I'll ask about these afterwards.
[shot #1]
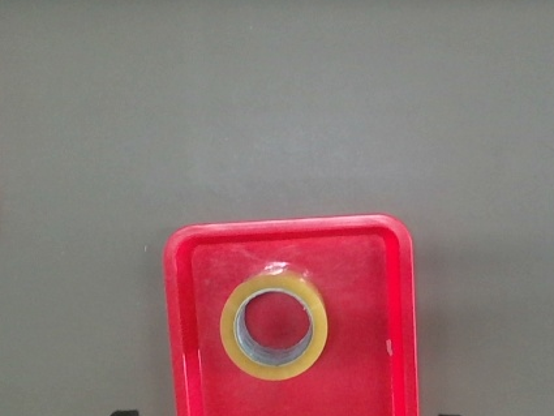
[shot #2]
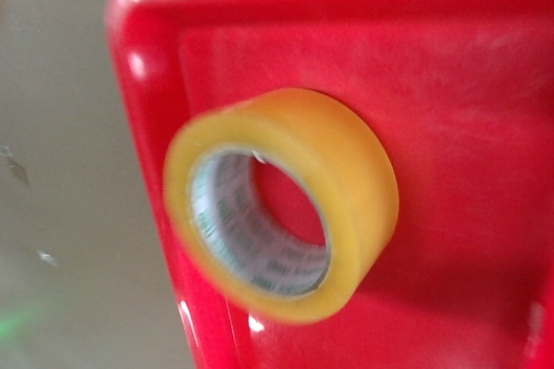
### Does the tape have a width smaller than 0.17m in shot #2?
Yep.

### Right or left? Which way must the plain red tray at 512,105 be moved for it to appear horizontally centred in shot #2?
Left.

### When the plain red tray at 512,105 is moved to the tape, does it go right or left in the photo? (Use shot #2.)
Left.

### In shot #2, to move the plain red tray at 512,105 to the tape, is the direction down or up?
Down.

